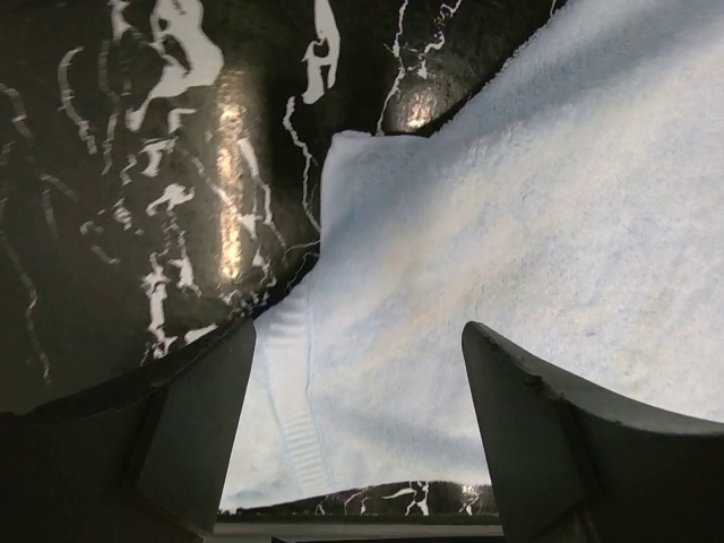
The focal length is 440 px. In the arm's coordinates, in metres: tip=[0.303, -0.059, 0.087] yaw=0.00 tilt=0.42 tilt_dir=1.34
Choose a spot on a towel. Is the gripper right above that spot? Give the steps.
Towel: at (557, 220)
Where the gripper would land: (343, 244)
Offset right in the image ≈ 0.105 m
Offset up in the image ≈ 0.014 m
Image right, in the arm's axes = (cos(yaw), sin(yaw)) = (cos(0.00), sin(0.00)) = (1.000, 0.000)
Image up, in the arm's axes = (-sin(yaw), cos(yaw)) = (0.000, 1.000)
Move = offset right × image right + offset up × image up = 0.105 × (1.000, 0.000) + 0.014 × (0.000, 1.000) = (0.105, 0.014) m
Goal = tip + move = (0.303, -0.059) + (0.105, 0.014) = (0.408, -0.045) m
Distance to move = √(0.105² + 0.014²) = 0.106 m
Lined up (within 0.02 m)? 0.106 ≥ 0.02, so no
